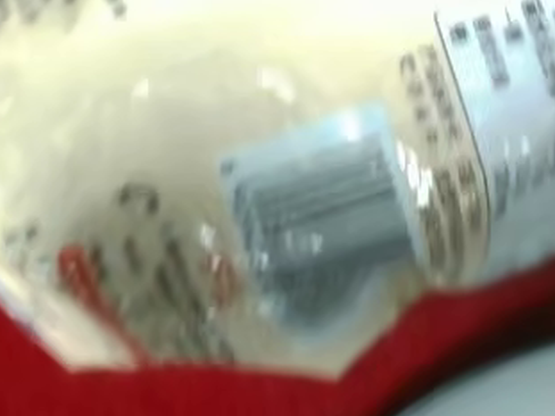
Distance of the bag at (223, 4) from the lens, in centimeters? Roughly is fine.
roughly 17 cm
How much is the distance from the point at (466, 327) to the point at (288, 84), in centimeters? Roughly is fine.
roughly 10 cm
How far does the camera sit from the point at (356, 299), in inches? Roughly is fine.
roughly 7 in
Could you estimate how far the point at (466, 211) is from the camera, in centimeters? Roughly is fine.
roughly 17 cm
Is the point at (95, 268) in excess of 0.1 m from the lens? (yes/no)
yes
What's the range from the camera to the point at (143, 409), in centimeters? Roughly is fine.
roughly 26 cm
